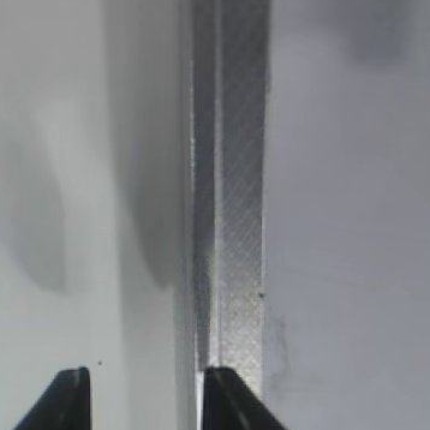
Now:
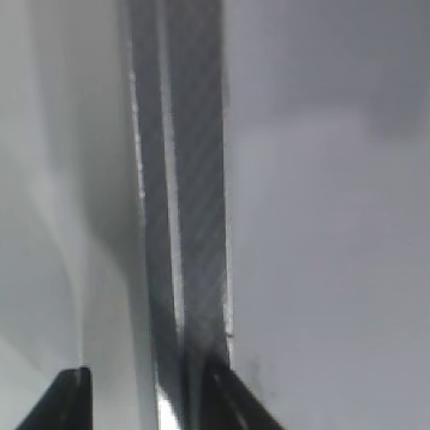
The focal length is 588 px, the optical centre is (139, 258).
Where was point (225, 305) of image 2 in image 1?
[259, 269]
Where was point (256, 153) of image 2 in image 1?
[290, 137]
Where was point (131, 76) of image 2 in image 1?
[187, 69]
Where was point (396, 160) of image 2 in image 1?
[410, 146]
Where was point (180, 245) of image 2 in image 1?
[222, 215]
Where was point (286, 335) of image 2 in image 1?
[310, 298]
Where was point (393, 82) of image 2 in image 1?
[409, 80]
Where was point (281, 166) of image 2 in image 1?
[311, 149]
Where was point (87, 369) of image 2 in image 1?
on the gripper
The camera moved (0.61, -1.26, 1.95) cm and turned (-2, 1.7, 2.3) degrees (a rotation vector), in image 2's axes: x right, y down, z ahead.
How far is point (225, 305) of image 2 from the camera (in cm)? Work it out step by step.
Match in image 1: (259, 269)
Lens distortion: small
Corrected for the turn = (259, 269) rotated by (2, -1.7, -2.3) degrees = (241, 244)
Shift in y = 244 - 305 = -61 px
Pixels from centre = 244 - 258 = -14 px
Depth = (focal length × move down - pixels from centre × move ahead) / shift = (588 × (-1.26) - (-14) × 1.95) / (-61) = (-740.88 - (-27.3)) / (-61) = -713.58 / (-61) = 11.7 cm
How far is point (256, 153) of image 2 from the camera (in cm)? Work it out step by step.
Match in image 1: (290, 137)
Lens distortion: small
Corrected for the turn = (290, 137) rotated by (2, -1.7, -2.3) degrees = (267, 111)
Shift in y = 111 - 153 = -42 px
Pixels from centre = 111 - 258 = -147 px
Depth = (focal length × move down - pixels from centre × move ahead) / shift = (588 × (-1.26) - (-147) × 1.95) / (-42) = (-740.88 - (-286.65)) / (-42) = -454.23 / (-42) = 10.8 cm
